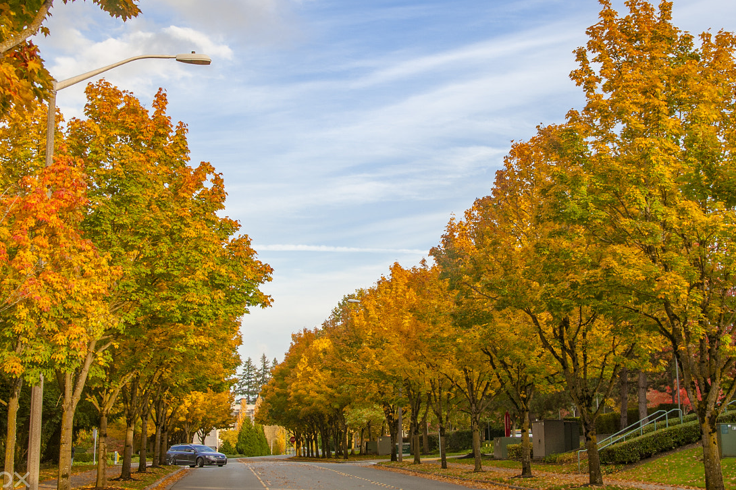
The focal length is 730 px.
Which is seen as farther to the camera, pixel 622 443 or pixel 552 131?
pixel 622 443

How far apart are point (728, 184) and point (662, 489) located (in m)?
10.4

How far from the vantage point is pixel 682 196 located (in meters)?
16.7

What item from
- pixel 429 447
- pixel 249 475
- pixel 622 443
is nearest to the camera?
pixel 622 443

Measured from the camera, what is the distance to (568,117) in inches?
763

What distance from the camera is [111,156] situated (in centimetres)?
1741

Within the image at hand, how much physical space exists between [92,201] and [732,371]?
50.8 feet

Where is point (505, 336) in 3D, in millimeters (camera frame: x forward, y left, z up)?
(25352, -4788, -3168)

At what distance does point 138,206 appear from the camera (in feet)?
55.5

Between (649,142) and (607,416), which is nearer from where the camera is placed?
(649,142)

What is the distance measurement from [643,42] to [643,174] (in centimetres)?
389

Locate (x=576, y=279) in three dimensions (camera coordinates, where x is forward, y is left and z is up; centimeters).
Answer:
(1846, -533, -86)

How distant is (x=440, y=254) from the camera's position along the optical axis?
57208 millimetres

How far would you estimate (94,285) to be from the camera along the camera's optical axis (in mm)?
13069

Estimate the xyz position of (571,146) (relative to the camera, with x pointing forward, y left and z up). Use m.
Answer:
(18.68, -5.29, 2.55)

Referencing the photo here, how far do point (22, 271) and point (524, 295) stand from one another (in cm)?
1554

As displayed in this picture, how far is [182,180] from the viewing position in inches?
760

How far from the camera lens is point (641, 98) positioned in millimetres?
17402

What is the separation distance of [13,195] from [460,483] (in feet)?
68.4

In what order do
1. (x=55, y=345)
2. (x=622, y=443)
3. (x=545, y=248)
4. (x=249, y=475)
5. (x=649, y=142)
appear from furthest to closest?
(x=249, y=475), (x=622, y=443), (x=545, y=248), (x=649, y=142), (x=55, y=345)

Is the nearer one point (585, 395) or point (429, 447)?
point (585, 395)

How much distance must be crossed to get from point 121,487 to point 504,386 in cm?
1425

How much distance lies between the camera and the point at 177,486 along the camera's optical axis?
28.7 m
